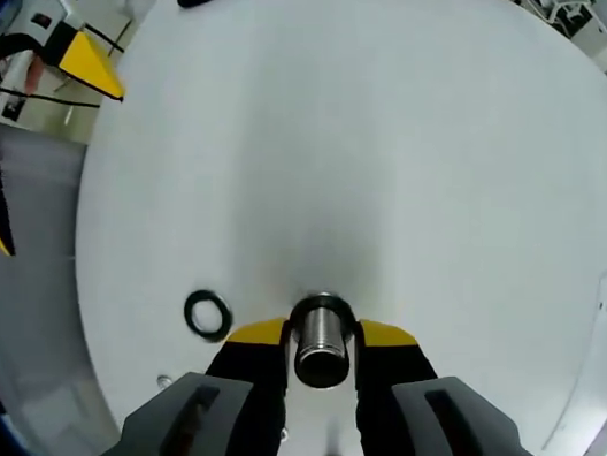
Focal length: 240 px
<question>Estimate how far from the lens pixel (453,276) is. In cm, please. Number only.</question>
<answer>13.0</answer>
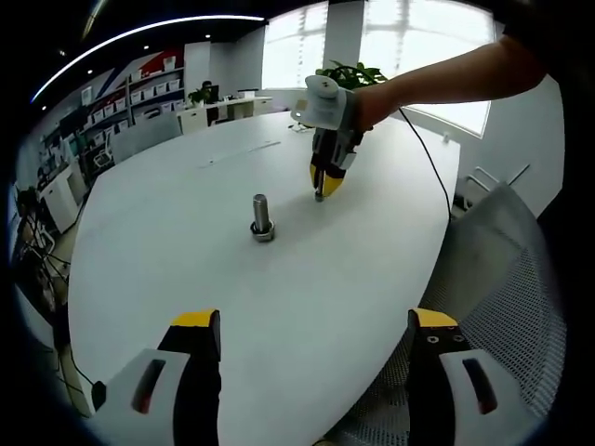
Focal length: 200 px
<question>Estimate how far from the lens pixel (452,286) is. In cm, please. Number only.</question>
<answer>21.5</answer>
